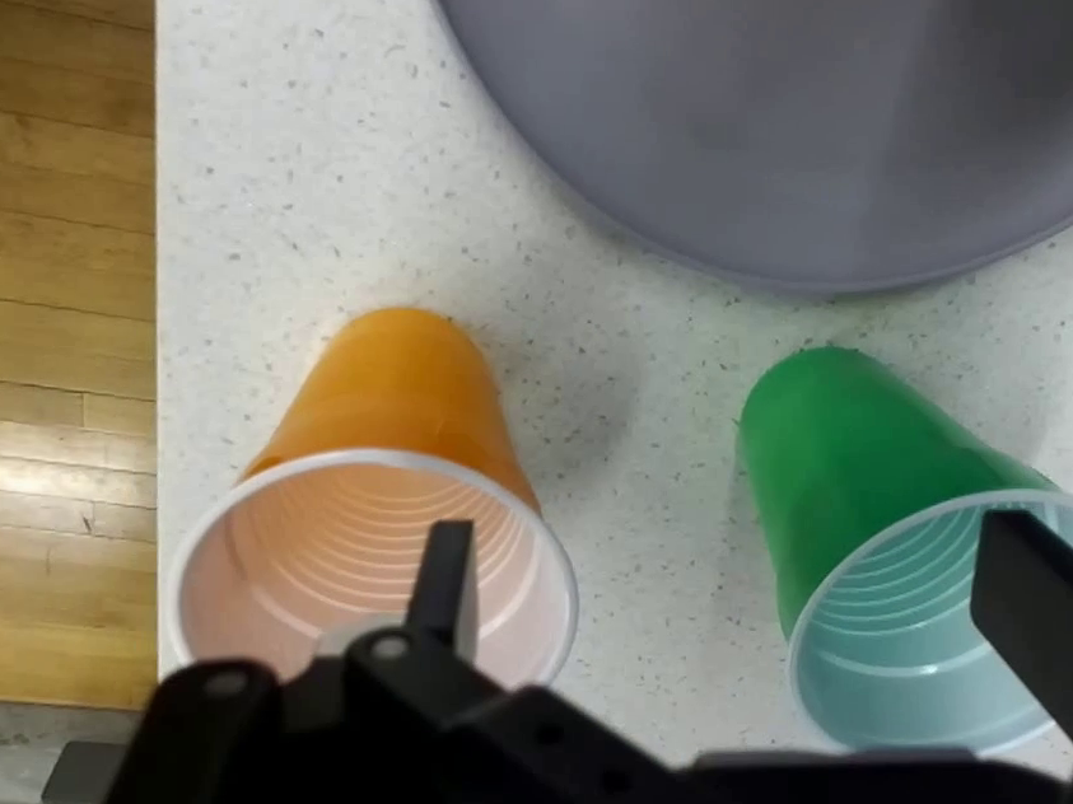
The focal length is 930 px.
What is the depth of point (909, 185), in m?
0.279
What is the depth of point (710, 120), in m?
0.268
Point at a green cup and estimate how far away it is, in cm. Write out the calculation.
Position in the image: (880, 481)
Opposite edges: (804, 711), (978, 441)
Span in pixels = √((978 − 804)² + (711 − 441)²) = 321 px
Actual span ≈ 8.6 cm
Distance from the camera = focal length × actual span / span in pixels = 930 × 8.6 / 321 = 24.9 cm
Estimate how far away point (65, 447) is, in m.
1.260
